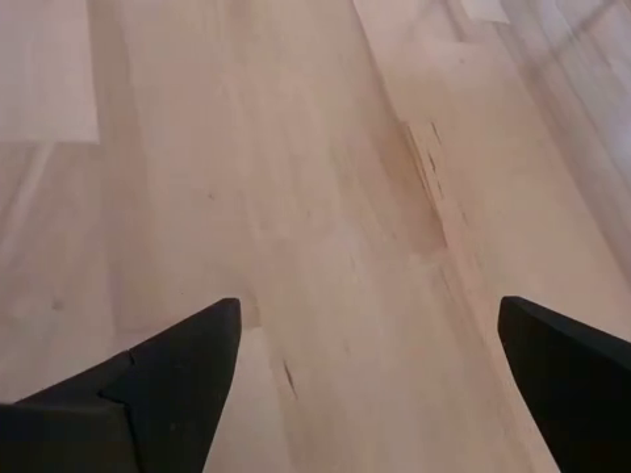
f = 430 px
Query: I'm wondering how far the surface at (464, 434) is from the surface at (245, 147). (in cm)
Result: 14.2 cm.
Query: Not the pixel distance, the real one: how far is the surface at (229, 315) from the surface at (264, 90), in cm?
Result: 13.3 cm.
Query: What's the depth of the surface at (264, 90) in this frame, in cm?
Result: 19.9 cm.
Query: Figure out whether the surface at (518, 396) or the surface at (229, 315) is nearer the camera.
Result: The surface at (229, 315).
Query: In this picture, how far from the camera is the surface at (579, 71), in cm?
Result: 30.8 cm.
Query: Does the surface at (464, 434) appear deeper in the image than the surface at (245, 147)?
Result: No.
